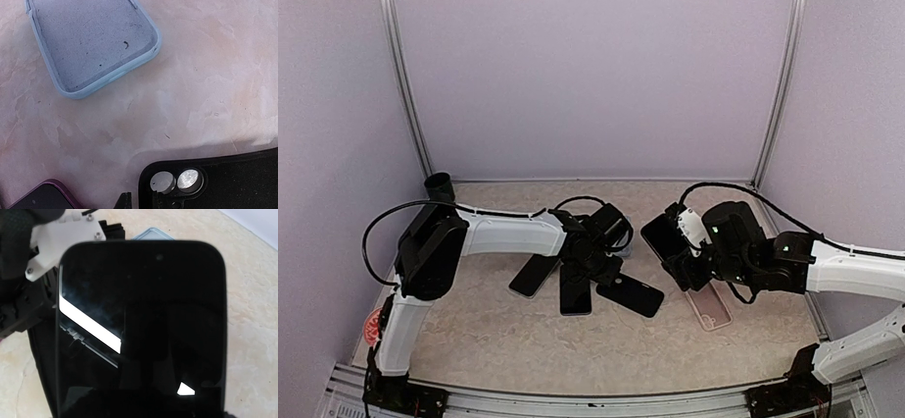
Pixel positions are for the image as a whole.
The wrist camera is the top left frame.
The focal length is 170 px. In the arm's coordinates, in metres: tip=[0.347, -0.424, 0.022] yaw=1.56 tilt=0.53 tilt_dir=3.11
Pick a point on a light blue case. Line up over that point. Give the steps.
Light blue case: at (93, 43)
Going straight down, the gripper lands at: (141, 193)
Offset right in the image ≈ -0.031 m
Offset up in the image ≈ 0.101 m
Image right, in the arm's axes = (cos(yaw), sin(yaw)) = (cos(1.56), sin(1.56)) = (0.011, 1.000)
Image up, in the arm's axes = (-sin(yaw), cos(yaw)) = (-1.000, 0.011)
Move = offset right × image right + offset up × image up = -0.031 × (0.011, 1.000) + 0.101 × (-1.000, 0.011) = (-0.101, -0.030) m
Target = tip + move = (0.347, -0.424) + (-0.101, -0.030) = (0.246, -0.454) m
Length of the move = √((-0.101)² + (-0.030)²) = 0.105 m
Lined up before moving (within 0.02 m)? 0.105 ≥ 0.02, so no
